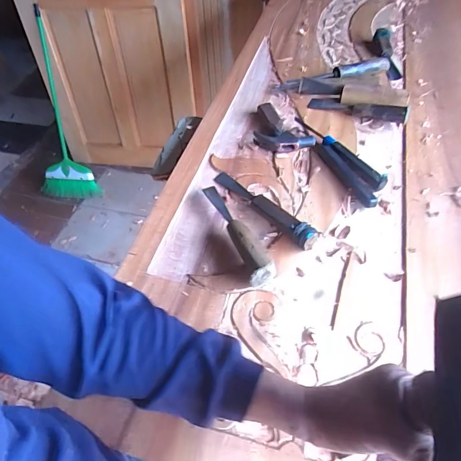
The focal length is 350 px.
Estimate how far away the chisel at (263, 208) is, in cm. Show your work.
Edge pixels: (221, 172), (314, 243)
Actual span ≈ 19.1 cm
Apparent span = √((314 − 221)² + (243 − 172)²) = 117 px
Depth = focal length × actual span / apparent span = 350 × 19.1 / 117 = 57.1 cm
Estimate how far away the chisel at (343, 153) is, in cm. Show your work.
Edge pixels: (299, 117), (380, 190)
Actual span ≈ 20.3 cm
Apparent span = √((380 − 299)² + (190 − 117)²) = 109 px
Depth = focal length × actual span / apparent span = 350 × 20.3 / 109 = 65.2 cm
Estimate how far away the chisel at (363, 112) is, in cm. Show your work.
Edge pixels: (308, 104), (407, 115)
Actual span ≈ 20.4 cm
Apparent span = √((407 − 308)² + (115 − 104)²) = 100 px
Depth = focal length × actual span / apparent span = 350 × 20.4 / 100 = 71.4 cm
